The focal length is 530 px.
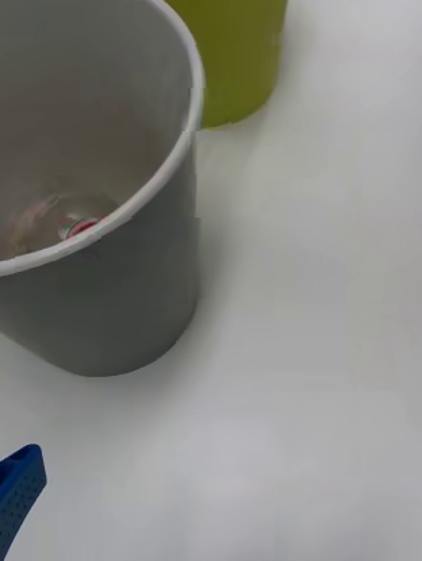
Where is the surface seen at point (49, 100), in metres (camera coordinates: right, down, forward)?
(-0.113, -0.126, 0.390)

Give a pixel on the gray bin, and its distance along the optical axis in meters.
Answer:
[92,277], 0.262 meters

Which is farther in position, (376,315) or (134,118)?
(376,315)

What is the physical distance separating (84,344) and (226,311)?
0.150m

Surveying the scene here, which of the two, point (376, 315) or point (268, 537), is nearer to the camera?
point (268, 537)

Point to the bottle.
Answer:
(62, 226)

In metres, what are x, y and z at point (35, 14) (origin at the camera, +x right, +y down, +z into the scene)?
(-0.106, -0.162, 0.339)

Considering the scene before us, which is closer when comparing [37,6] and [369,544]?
[37,6]

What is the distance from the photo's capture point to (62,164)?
44.1 centimetres

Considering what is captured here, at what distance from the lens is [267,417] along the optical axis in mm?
414

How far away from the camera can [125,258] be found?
0.265 meters

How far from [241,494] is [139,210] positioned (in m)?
0.248

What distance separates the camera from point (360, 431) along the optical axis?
404 mm

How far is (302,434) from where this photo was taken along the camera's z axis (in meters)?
0.406

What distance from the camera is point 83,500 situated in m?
0.395

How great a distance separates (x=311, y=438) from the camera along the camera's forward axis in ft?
1.327

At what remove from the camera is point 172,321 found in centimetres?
39.9

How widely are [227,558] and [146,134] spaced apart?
0.310m

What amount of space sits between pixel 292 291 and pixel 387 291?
0.272ft
